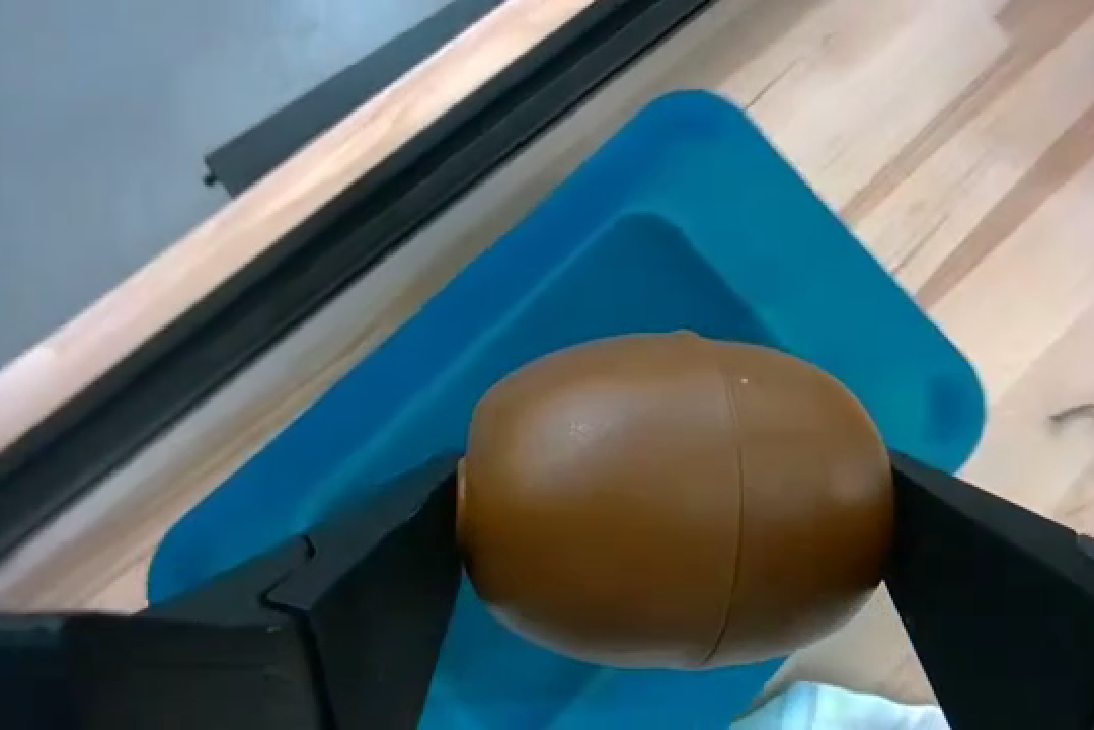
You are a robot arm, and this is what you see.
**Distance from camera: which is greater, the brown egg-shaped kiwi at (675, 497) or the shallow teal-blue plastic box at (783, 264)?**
Given the brown egg-shaped kiwi at (675, 497) and the shallow teal-blue plastic box at (783, 264), the farther one from the lens is the shallow teal-blue plastic box.

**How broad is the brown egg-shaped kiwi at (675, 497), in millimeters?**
Edge to edge, the brown egg-shaped kiwi at (675, 497) spans 60 mm.

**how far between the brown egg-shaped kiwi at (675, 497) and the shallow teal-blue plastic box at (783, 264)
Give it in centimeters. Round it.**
The distance separating the brown egg-shaped kiwi at (675, 497) and the shallow teal-blue plastic box at (783, 264) is roughly 14 cm.

